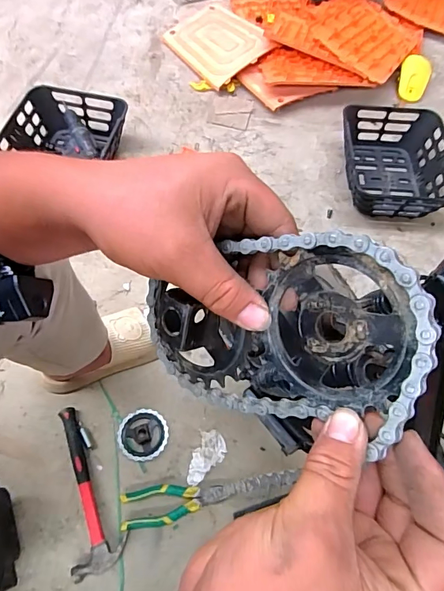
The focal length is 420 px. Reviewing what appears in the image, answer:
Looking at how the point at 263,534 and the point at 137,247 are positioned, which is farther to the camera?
the point at 137,247

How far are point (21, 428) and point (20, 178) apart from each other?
2.209 feet

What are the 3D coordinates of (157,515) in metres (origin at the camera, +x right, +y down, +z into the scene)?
(-0.110, 0.376, 0.709)

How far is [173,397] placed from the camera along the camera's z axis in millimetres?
809

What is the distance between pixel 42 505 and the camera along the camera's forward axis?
2.356ft

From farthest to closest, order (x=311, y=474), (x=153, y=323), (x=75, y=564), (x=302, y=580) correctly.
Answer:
(x=75, y=564) > (x=153, y=323) > (x=311, y=474) > (x=302, y=580)

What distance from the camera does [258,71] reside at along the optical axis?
45.47 inches

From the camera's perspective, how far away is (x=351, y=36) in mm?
1195

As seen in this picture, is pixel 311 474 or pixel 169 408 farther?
pixel 169 408

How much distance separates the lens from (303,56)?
3.867ft

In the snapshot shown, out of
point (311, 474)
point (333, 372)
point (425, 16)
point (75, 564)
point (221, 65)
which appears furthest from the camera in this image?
point (425, 16)

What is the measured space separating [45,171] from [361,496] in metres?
0.234

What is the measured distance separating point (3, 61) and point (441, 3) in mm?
1452

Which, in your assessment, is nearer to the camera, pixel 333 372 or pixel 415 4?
pixel 333 372

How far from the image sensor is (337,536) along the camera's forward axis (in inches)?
6.51

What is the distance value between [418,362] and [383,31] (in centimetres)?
143.8

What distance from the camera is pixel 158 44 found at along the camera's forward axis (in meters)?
1.231

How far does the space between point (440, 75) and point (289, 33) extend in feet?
1.624

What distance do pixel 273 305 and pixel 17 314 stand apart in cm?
17.2

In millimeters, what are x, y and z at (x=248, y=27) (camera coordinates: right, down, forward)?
(77, -784, 1215)

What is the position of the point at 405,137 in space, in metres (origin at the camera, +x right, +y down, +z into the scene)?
(0.480, -0.412, 1.085)

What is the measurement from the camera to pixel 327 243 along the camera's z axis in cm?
19.2

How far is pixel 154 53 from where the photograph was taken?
1.215m
